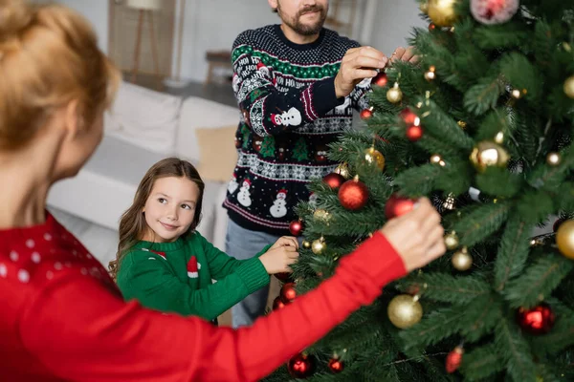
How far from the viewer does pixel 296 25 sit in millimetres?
1420

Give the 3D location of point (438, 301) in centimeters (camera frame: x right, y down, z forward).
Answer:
(25, 18, 88)

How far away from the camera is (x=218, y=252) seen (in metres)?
1.39

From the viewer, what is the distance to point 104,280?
0.76 meters

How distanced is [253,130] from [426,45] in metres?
0.56

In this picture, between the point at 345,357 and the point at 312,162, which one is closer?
the point at 345,357

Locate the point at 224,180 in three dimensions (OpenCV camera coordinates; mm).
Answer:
(-369, -65, 3176)

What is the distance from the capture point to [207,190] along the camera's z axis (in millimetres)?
3148

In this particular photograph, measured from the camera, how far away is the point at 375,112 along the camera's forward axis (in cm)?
99

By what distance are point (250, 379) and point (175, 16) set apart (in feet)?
21.7

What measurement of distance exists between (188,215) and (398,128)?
2.22ft

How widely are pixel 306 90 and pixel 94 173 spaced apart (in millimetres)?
2415

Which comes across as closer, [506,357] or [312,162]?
[506,357]

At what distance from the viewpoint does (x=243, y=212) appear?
60.0 inches

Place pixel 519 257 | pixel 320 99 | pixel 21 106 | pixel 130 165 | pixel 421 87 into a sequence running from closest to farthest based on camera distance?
pixel 21 106, pixel 519 257, pixel 421 87, pixel 320 99, pixel 130 165

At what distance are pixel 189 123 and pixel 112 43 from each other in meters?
3.68

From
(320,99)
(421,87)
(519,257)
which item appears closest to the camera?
(519,257)

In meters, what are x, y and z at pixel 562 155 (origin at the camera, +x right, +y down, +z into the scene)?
(0.39, -0.05, 0.76)

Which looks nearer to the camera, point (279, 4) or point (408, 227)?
point (408, 227)

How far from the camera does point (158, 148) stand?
3.62 metres

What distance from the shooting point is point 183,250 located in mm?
1322

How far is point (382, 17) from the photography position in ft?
16.7

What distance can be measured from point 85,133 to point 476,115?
55 centimetres
